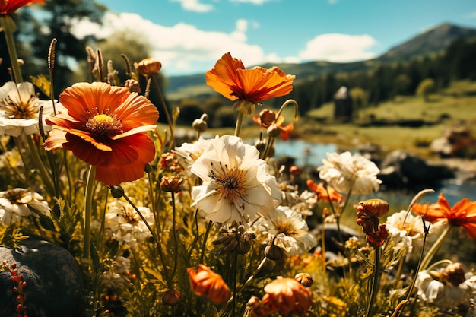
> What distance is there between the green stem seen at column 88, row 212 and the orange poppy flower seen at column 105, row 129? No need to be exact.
9 centimetres
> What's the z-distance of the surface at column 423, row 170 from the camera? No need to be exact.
315 centimetres
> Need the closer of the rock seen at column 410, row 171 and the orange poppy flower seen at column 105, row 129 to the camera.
the orange poppy flower
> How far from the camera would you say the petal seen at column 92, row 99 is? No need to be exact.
38 centimetres
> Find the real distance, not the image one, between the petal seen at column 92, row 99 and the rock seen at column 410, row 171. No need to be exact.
300 centimetres
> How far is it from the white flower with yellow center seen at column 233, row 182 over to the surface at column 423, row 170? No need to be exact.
302 centimetres
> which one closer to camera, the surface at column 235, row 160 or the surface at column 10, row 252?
the surface at column 235, row 160
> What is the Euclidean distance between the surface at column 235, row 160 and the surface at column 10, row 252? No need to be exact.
22 centimetres
